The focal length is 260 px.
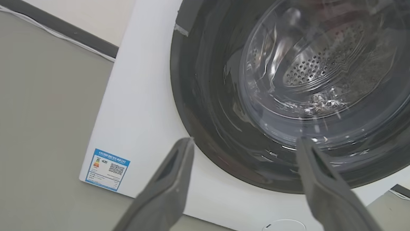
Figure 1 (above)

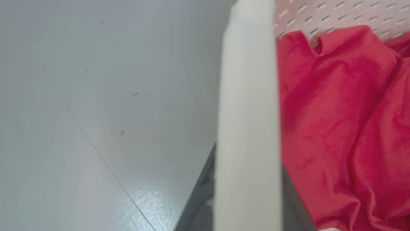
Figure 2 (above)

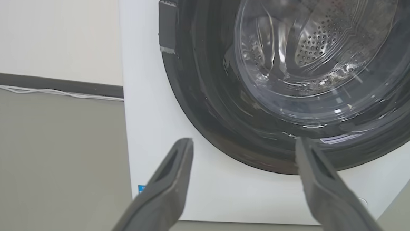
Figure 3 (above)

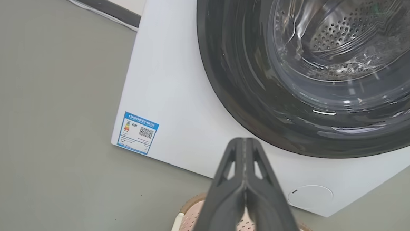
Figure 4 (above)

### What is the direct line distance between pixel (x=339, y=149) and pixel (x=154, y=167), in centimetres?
41.0

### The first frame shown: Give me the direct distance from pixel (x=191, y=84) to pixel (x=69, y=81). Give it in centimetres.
55.9

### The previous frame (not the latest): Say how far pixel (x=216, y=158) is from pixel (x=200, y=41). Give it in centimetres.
22.8

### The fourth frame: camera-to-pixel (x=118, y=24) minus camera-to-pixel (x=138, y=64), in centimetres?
50.5

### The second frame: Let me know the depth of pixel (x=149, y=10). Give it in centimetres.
21.4

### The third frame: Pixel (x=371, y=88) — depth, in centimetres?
43.4

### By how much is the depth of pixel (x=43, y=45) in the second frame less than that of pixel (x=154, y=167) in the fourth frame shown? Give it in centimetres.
40.9

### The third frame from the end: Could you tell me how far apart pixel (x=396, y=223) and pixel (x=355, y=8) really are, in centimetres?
13.8

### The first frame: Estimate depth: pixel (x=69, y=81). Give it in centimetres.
81.5

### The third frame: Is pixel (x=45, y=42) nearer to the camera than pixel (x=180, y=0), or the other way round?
pixel (x=180, y=0)

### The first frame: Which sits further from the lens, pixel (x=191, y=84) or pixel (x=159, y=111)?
pixel (x=159, y=111)

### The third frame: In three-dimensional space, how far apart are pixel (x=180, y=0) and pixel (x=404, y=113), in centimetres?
43.1

